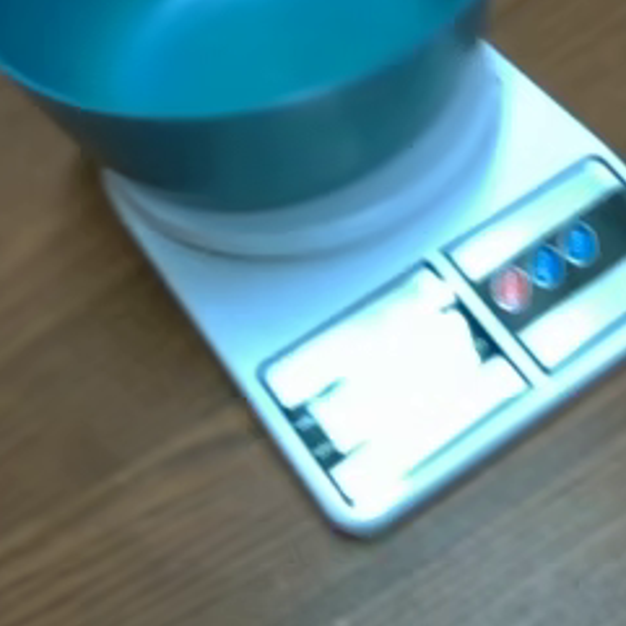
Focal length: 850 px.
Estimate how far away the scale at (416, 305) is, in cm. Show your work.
Actual span ≈ 15.0 cm
Opposite edges: (224, 364), (577, 120)
Apparent span = √((577 − 224)² + (364 − 120)²) = 429 px
Distance from the camera = focal length × actual span ÷ apparent span = 850 × 15.0 ÷ 429 = 29.7 cm
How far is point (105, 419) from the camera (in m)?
0.286
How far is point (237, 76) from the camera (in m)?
0.303
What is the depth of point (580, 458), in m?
0.266
